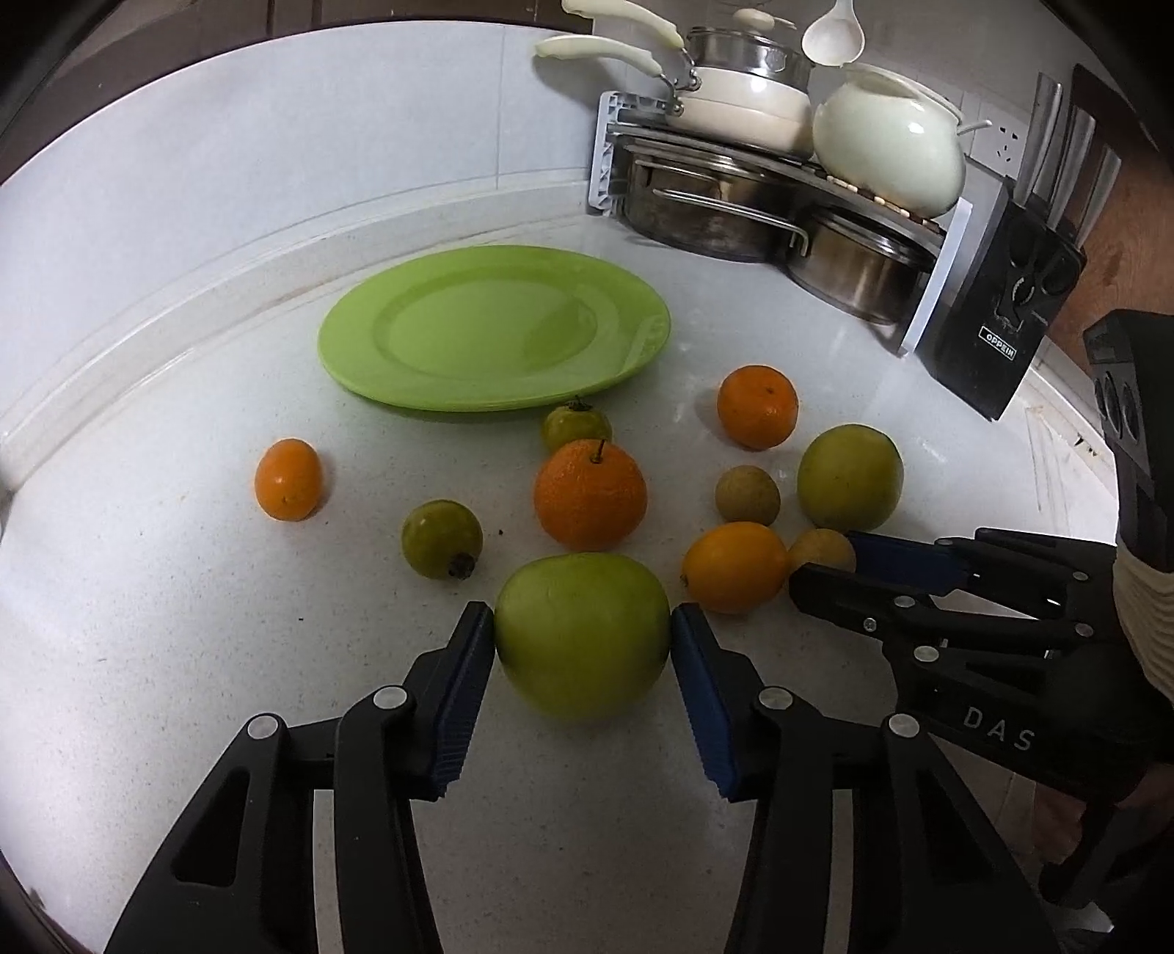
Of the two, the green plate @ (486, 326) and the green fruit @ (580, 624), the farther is the green plate.
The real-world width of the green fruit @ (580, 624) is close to 4.4 cm.
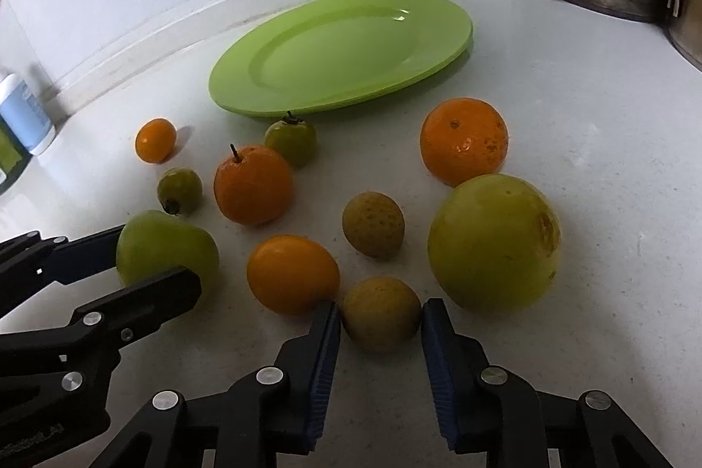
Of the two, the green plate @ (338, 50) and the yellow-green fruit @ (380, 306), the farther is the green plate.
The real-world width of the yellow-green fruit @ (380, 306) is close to 2.7 cm.
